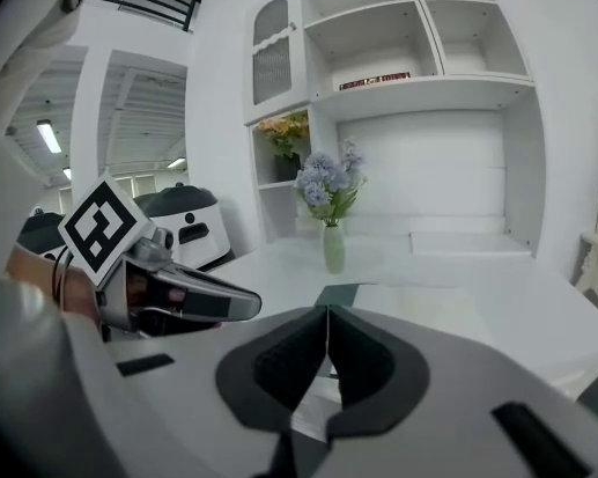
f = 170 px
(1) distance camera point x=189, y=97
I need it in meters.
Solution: 1.225
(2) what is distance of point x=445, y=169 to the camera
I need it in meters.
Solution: 0.500
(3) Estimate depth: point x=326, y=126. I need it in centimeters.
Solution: 57.2
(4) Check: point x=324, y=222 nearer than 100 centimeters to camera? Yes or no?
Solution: Yes.
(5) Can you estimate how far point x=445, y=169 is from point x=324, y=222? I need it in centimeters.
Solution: 54.5
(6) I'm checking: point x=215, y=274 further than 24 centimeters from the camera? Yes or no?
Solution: Yes.
